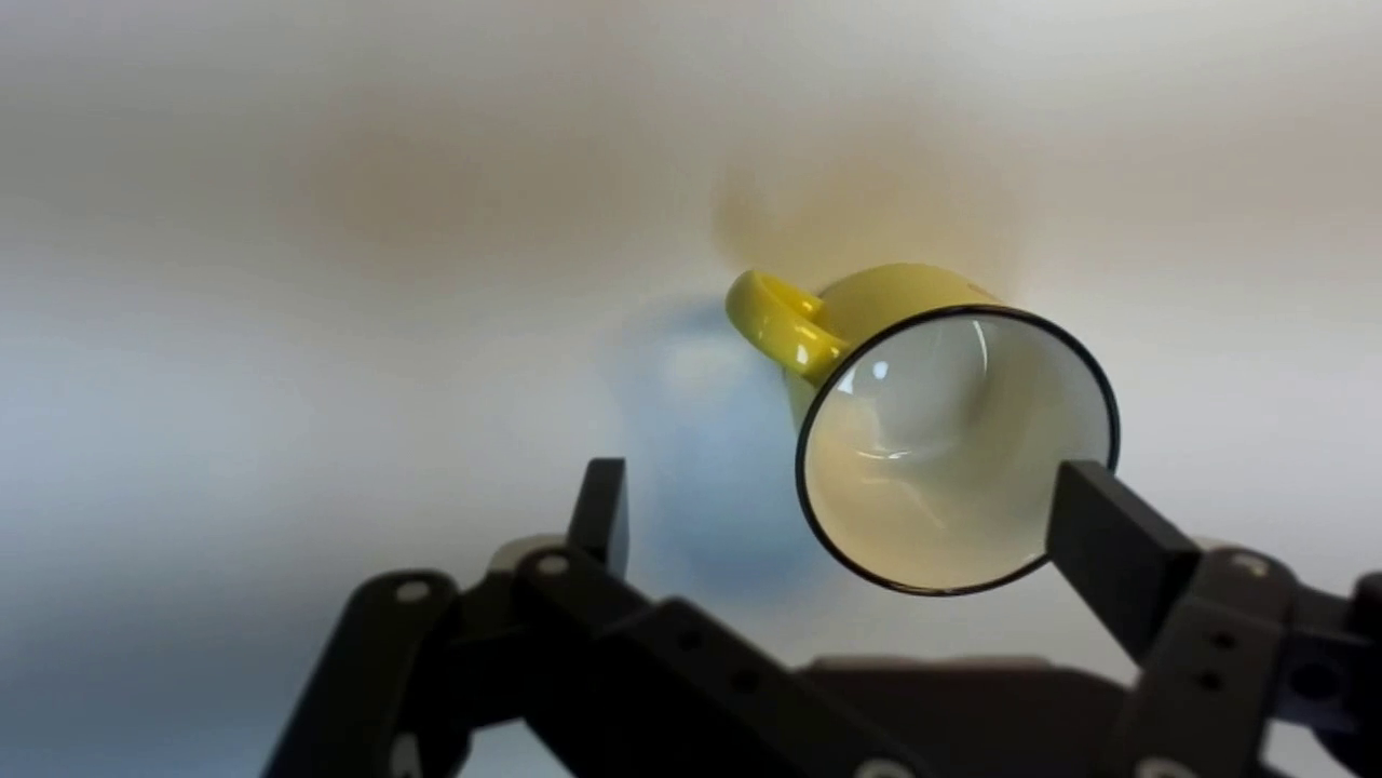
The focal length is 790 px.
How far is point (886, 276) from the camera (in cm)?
26.3
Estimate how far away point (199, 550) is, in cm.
33.1
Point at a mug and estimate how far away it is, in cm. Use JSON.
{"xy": [947, 392], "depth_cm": 29.6}
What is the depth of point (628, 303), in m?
0.29
